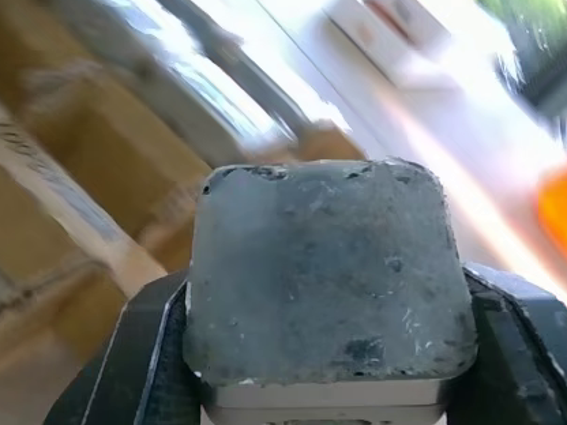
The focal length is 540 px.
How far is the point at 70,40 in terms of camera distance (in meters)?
0.178

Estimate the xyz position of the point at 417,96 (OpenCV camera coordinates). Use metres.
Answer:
(0.111, -0.096, 0.455)

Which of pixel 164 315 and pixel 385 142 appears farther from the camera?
pixel 385 142

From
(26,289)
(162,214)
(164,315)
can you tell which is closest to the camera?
(164,315)

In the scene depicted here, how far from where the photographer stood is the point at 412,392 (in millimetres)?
73

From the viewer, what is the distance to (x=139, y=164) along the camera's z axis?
0.524ft

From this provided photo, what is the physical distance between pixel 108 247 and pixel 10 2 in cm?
10.1

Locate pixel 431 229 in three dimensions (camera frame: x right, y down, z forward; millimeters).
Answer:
(23, 3, 85)

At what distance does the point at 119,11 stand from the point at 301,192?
12.3cm

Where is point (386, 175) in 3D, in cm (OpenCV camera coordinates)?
(1.7, -0.6, 9.2)

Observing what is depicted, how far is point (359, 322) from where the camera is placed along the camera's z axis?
0.075m

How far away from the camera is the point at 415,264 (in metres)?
0.081

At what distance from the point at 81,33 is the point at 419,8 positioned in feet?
1.009

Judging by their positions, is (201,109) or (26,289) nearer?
(26,289)

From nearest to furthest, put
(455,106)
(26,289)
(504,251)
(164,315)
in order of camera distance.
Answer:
1. (164,315)
2. (26,289)
3. (504,251)
4. (455,106)

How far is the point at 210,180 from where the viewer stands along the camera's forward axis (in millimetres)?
93

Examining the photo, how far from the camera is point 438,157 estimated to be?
391 millimetres

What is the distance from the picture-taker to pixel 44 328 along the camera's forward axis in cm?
12.9

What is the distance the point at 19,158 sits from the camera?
0.129 metres

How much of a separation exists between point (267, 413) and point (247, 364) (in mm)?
10

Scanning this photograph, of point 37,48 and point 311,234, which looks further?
point 37,48

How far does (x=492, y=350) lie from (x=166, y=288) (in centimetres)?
4.8
